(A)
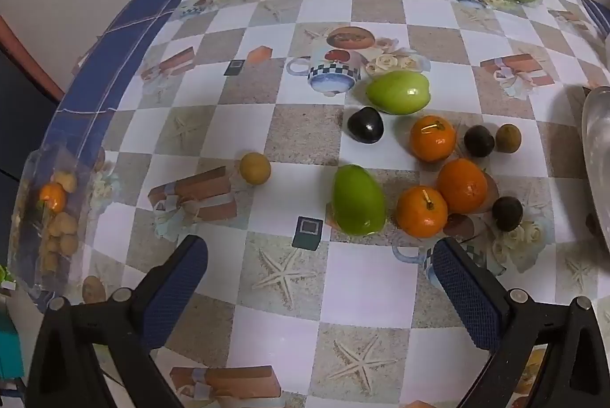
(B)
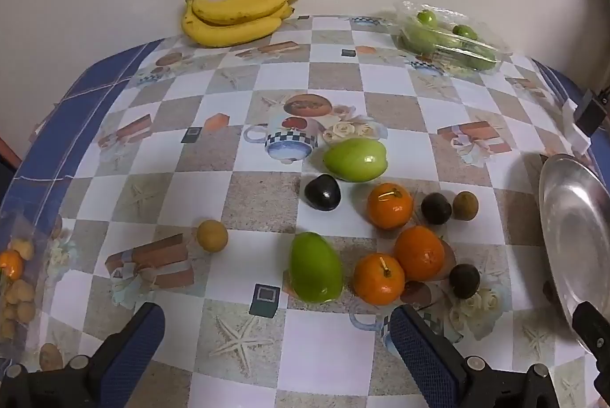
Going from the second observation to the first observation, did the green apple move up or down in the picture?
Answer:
up
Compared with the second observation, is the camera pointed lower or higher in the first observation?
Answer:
lower
